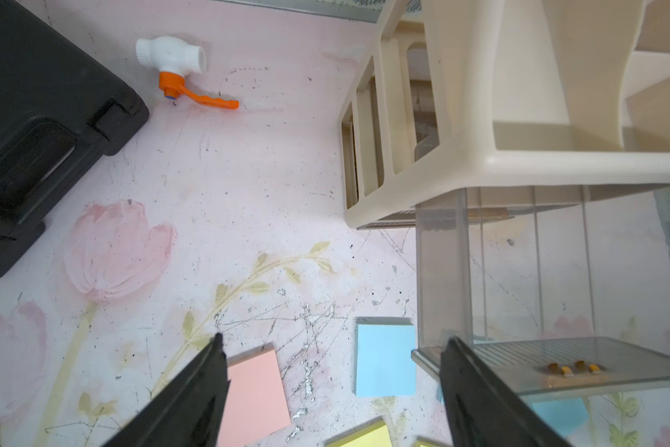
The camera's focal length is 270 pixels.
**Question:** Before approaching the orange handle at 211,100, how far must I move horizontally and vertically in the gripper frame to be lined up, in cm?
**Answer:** 15.7 cm to the left and 4.1 cm up

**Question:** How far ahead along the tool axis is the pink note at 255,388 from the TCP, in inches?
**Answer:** 4.6 in

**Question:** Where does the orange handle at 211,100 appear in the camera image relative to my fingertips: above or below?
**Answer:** above

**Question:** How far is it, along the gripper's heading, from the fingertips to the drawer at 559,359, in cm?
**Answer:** 5.6 cm

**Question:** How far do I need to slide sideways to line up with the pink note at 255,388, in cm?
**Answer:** 8.8 cm to the left

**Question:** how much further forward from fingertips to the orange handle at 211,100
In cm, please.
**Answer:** 29.7 cm

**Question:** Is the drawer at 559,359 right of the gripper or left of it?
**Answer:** right

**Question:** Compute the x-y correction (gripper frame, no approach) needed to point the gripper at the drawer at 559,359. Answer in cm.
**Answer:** 15.3 cm to the right and 8.4 cm down

